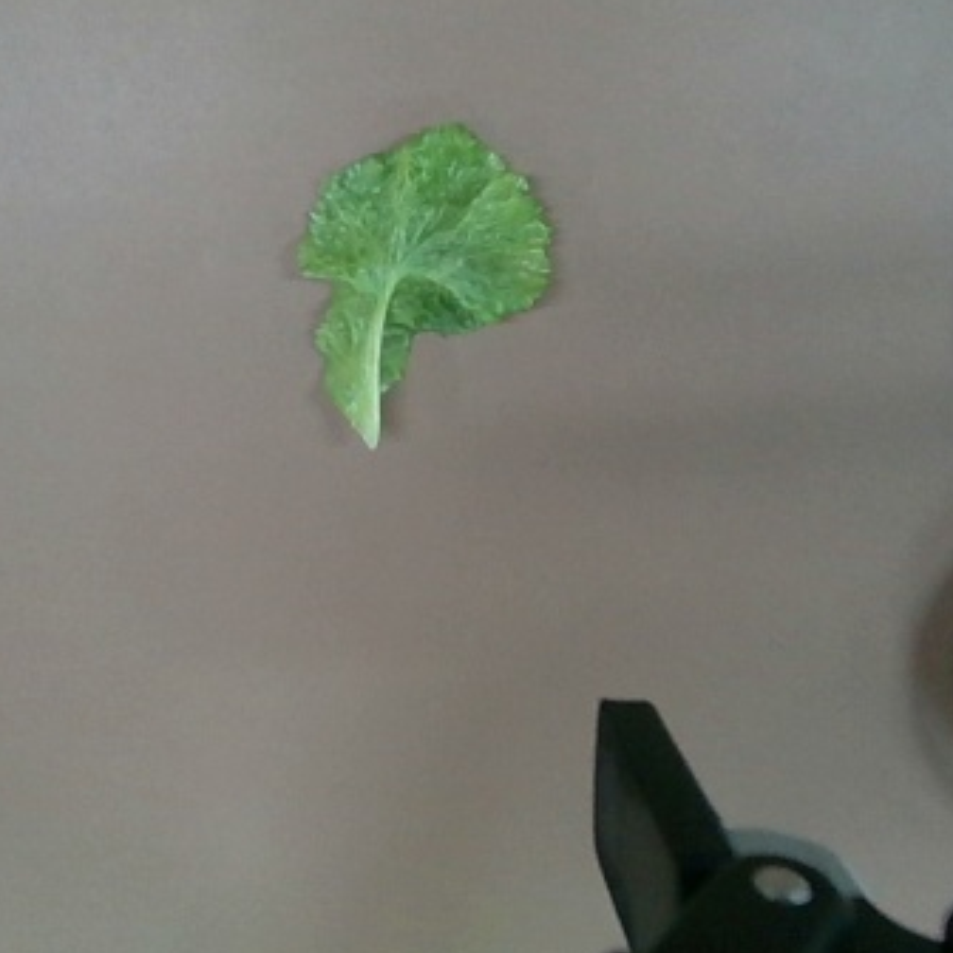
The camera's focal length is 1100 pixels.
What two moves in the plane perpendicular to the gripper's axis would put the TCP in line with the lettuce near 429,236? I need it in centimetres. Right by 5.6 centimetres / up by 8.3 centimetres.
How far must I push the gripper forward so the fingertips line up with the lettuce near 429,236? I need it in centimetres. 42.5 centimetres.
